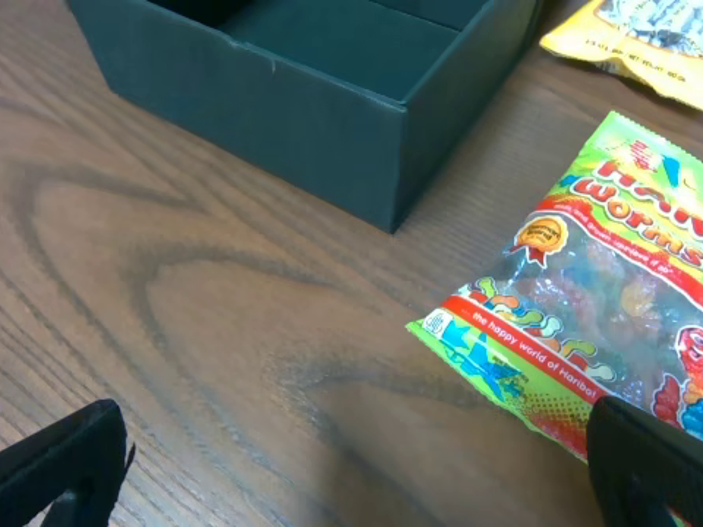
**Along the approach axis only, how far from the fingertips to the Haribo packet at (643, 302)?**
0.104 meters

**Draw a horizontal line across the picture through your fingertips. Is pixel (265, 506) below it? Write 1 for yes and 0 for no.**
1

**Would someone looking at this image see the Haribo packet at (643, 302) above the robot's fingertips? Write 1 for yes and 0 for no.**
1

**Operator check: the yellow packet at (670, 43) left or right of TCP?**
right

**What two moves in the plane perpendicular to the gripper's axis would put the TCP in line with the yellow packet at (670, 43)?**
0.194 meters to the right, 0.073 meters up

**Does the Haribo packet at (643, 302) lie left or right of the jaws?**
right

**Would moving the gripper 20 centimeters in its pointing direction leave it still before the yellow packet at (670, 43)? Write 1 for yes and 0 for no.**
1

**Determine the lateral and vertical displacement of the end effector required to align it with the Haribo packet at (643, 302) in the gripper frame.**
0.125 meters to the right, 0.028 meters down

